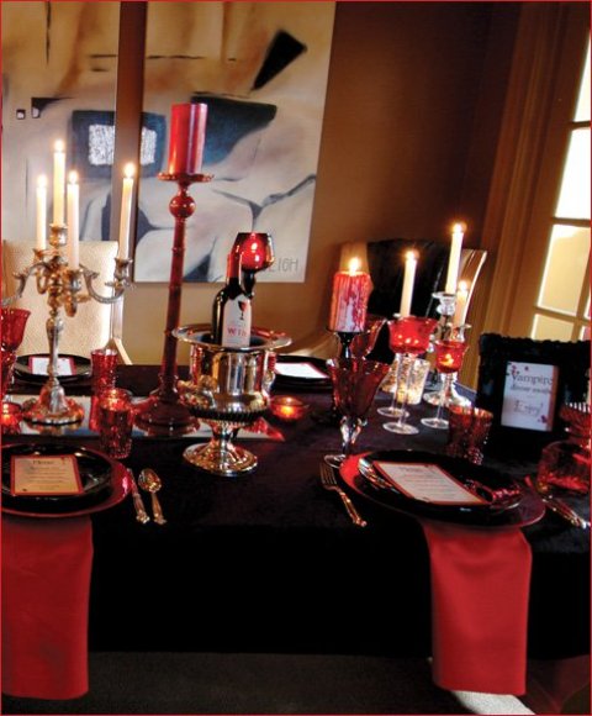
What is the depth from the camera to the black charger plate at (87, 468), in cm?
89.9
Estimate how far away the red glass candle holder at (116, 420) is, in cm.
103.6
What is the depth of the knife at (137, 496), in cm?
87.4
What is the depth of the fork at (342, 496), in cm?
99.2
